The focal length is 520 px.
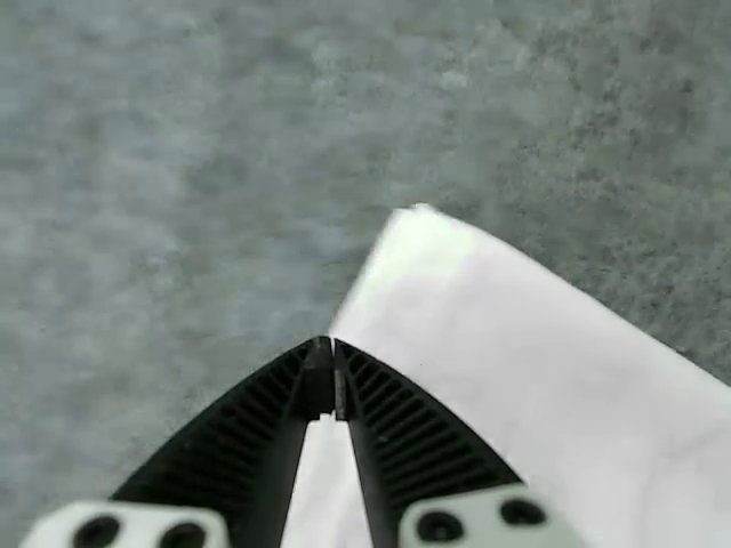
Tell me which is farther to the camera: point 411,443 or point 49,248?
point 49,248

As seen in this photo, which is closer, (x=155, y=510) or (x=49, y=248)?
(x=155, y=510)

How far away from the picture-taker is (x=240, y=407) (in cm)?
10.1

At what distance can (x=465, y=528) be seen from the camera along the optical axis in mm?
72

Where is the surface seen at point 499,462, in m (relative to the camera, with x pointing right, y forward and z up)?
(0.025, 0.087, -0.033)

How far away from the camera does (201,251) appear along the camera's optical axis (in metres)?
0.13

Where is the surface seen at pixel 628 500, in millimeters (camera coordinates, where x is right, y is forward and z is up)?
(80, 150, -67)

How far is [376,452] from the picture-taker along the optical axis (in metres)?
0.09

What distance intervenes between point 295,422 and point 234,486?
0.02m

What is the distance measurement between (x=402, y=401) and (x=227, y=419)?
0.109 feet

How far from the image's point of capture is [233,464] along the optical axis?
0.09m

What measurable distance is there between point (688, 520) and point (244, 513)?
0.14 m

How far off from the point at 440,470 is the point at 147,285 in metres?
0.08

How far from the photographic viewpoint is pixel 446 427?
3.72 inches

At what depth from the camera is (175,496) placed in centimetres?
8.0

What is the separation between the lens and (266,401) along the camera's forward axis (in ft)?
0.34
